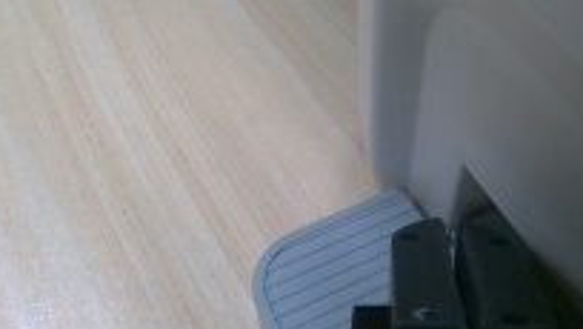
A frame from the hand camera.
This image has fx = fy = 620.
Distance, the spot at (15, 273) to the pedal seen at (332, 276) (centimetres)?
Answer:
Around 6.7 centimetres, point to point.
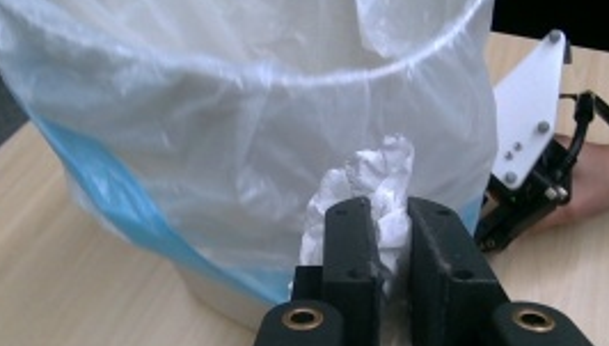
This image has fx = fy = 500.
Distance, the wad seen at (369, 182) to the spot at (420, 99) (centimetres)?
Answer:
Around 5.9 centimetres, point to point.
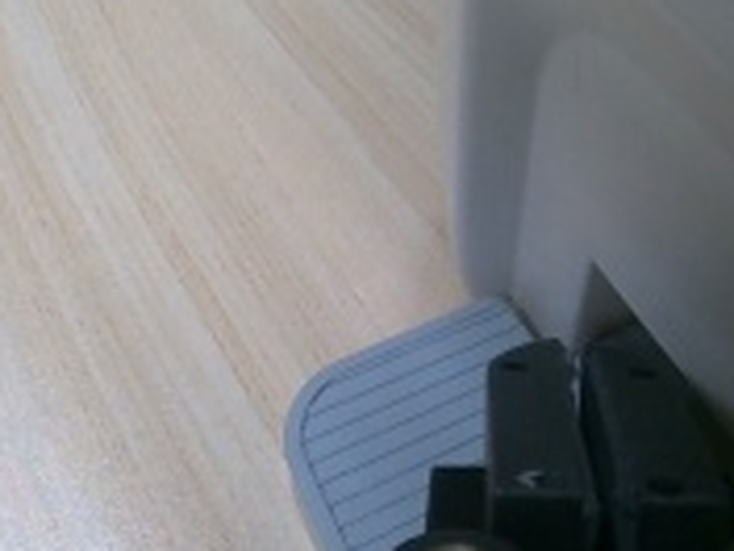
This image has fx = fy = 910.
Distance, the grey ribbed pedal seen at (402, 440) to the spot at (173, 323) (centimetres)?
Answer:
Around 5.1 centimetres, point to point.
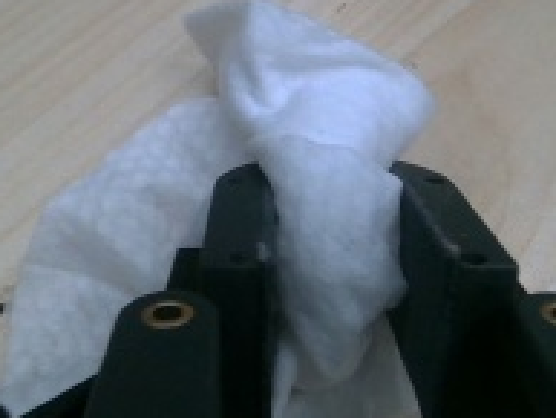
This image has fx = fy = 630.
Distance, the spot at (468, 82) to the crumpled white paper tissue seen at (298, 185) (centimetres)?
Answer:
Around 6.4 centimetres, point to point.
